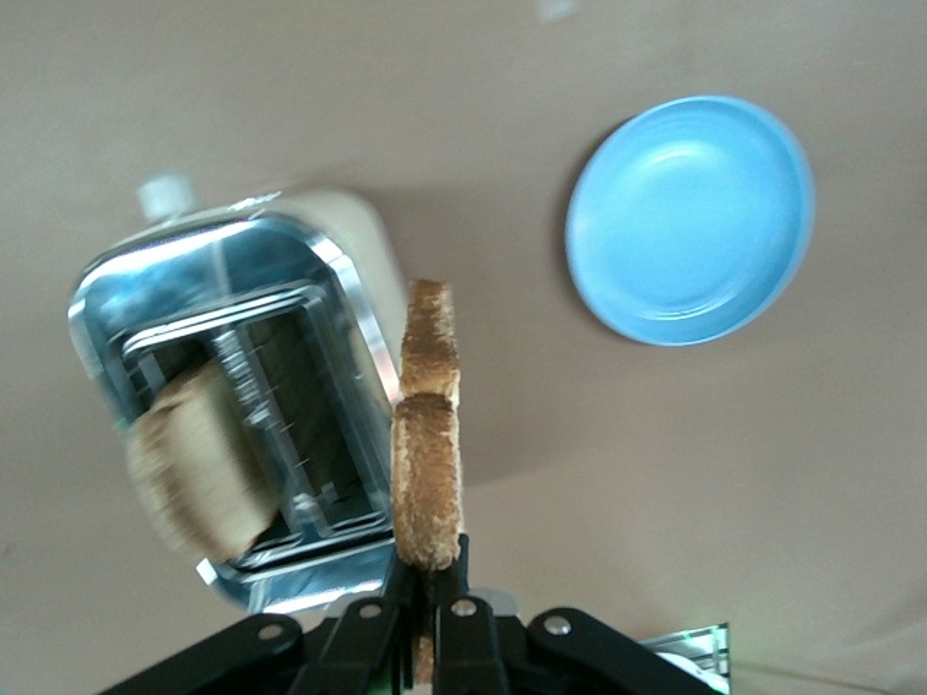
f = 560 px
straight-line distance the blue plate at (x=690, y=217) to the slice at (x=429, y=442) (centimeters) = 40
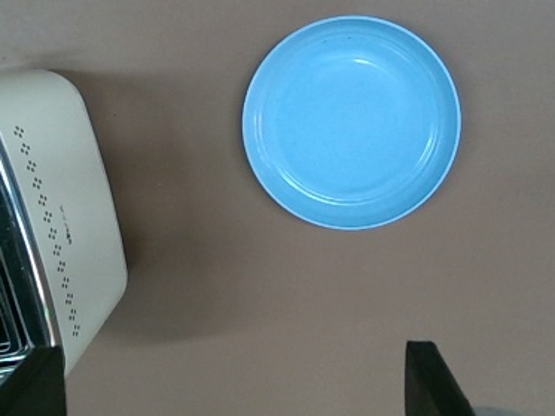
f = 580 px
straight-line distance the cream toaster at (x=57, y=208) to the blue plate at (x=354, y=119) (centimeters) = 27
